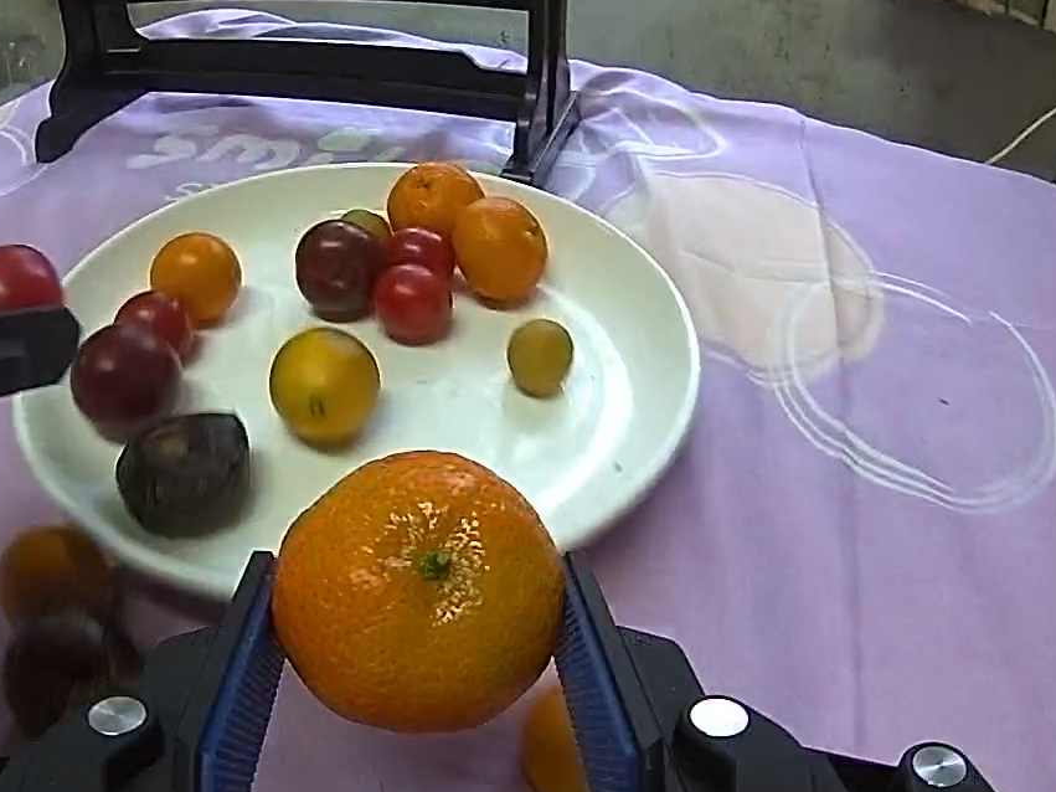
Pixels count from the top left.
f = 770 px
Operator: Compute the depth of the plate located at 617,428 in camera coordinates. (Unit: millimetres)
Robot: roughly 263 mm
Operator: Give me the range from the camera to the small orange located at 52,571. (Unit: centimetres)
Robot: roughly 19.6 cm
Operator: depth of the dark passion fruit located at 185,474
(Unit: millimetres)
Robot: roughly 225 mm
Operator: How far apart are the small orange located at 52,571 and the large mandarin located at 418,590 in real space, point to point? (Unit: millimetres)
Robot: roughly 146 mm
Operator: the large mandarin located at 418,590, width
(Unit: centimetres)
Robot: roughly 4.2 cm
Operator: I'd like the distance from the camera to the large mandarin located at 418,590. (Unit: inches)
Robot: roughly 3.9 in
